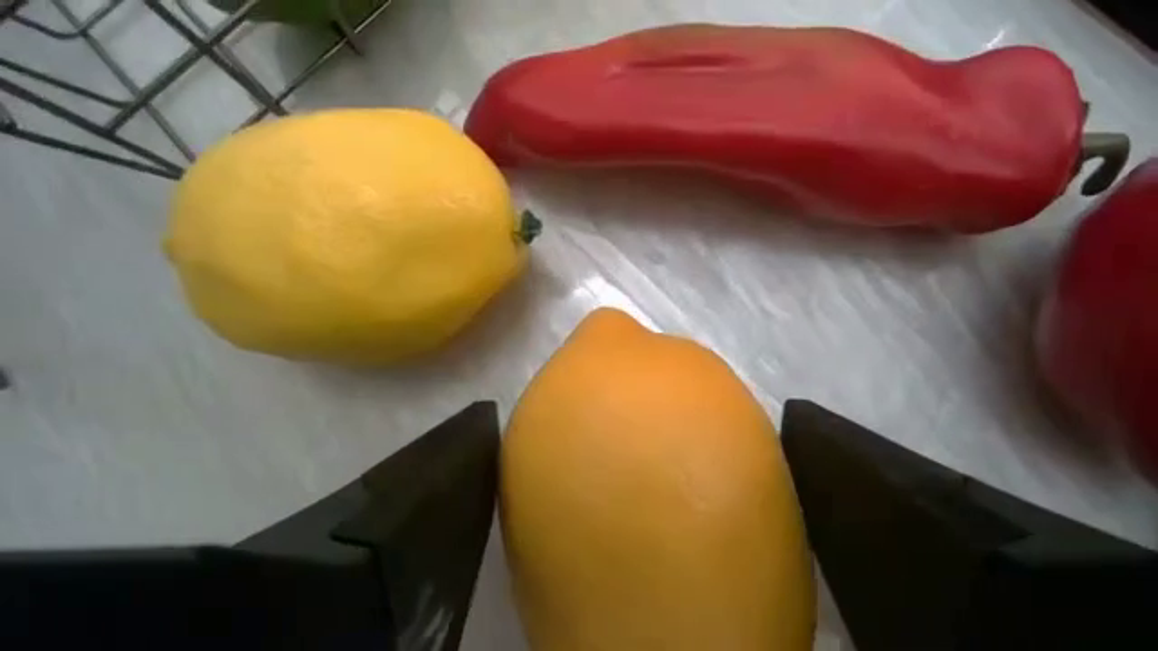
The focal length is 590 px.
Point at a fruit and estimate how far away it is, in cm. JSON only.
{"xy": [648, 509], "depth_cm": 8.2}
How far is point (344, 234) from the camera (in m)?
0.099
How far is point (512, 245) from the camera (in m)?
0.116
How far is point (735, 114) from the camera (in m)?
0.122
